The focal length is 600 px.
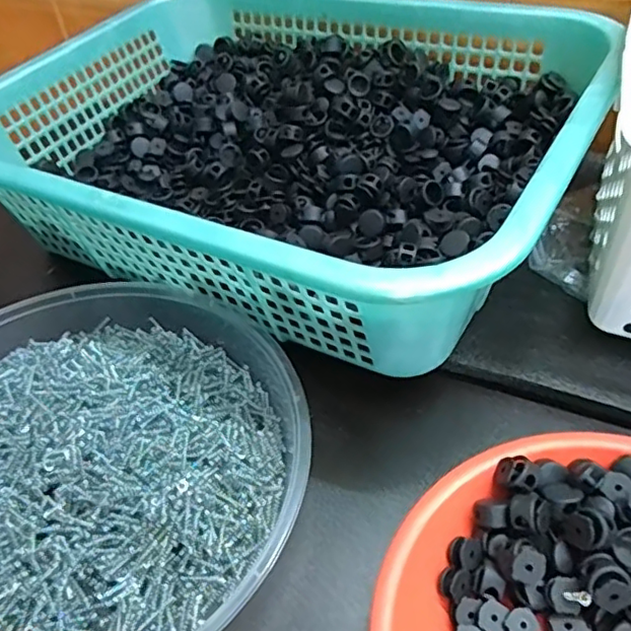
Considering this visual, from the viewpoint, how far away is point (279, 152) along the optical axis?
16.95 inches

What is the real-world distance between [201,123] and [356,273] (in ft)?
0.937

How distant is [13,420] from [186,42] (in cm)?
37.3

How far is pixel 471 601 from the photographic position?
0.796 ft

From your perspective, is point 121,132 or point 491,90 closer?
point 491,90

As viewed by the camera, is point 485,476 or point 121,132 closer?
point 485,476

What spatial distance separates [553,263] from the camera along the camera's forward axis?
1.269ft

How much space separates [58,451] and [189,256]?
12.2 centimetres

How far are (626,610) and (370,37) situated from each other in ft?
1.395

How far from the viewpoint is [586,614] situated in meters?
0.229

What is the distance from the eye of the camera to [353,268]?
0.251 meters

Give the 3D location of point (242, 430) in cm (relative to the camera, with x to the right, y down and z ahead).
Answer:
(-3.8, 6.1, 31.2)

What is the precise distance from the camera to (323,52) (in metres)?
0.469

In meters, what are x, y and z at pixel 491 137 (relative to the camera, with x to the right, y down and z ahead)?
(0.118, -0.118, 0.409)

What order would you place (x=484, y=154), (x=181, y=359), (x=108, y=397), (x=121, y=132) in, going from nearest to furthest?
(x=108, y=397)
(x=181, y=359)
(x=484, y=154)
(x=121, y=132)

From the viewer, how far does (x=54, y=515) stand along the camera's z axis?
0.280m

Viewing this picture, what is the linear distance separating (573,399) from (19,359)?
0.314 meters

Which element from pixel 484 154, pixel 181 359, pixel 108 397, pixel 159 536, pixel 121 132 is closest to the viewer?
pixel 159 536

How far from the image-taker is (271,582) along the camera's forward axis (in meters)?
0.267

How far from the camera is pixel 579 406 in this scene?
1.036 ft

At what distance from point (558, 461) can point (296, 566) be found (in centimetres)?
13.3

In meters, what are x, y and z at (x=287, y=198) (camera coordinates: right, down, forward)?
(-0.019, -0.079, 0.416)

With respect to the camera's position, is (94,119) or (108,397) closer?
(108,397)
